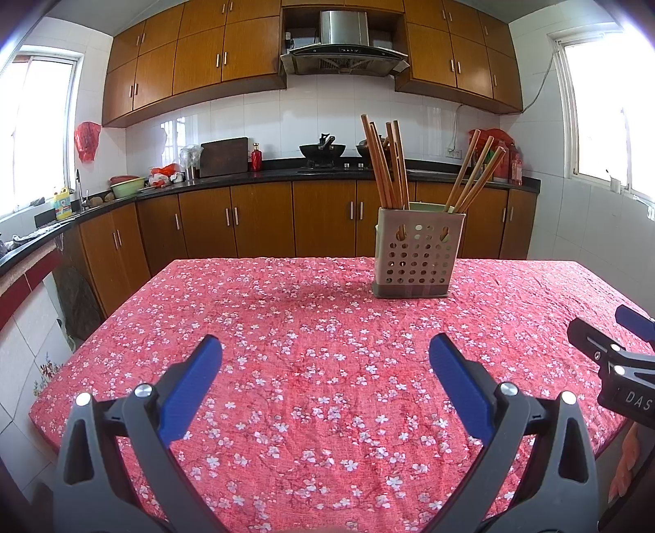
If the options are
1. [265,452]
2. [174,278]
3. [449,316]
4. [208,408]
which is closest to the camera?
[265,452]

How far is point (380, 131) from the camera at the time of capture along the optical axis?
1.77 m

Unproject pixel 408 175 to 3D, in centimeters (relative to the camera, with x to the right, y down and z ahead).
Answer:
(49.3, -55.4, 138.6)

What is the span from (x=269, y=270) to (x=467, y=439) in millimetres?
427

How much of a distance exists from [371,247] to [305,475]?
1.48m

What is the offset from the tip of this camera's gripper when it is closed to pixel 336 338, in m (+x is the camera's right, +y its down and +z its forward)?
(0.013, 0.052, 0.171)

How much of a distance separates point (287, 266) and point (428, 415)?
1.249 feet

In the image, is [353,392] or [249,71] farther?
[249,71]

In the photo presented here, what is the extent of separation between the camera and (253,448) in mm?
162

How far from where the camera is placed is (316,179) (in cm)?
138.2

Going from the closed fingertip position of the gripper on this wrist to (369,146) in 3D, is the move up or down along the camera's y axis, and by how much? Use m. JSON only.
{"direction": "up", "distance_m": 0.174}

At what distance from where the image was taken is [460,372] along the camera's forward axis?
7.9 cm

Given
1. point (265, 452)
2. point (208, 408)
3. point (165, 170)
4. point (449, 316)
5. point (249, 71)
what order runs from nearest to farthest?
point (265, 452) < point (208, 408) < point (449, 316) < point (249, 71) < point (165, 170)

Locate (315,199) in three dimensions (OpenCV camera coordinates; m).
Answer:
(-0.062, -0.396, 1.427)

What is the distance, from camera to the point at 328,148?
4.720ft

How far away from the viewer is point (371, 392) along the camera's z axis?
221mm

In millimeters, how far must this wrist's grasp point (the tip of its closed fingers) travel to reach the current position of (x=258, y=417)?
133

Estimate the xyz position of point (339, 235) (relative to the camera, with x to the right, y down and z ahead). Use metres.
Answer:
(0.076, -0.196, 1.523)

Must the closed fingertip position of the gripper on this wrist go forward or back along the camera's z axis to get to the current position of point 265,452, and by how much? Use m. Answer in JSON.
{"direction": "forward", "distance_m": 0.030}

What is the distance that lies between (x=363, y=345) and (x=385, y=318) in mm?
66

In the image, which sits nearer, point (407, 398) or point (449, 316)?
point (407, 398)

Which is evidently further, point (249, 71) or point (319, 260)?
point (249, 71)

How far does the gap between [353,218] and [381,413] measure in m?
1.36

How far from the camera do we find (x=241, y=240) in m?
1.50

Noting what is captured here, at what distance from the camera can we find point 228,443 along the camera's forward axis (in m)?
0.16

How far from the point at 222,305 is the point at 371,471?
1.028 feet

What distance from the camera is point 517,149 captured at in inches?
61.49
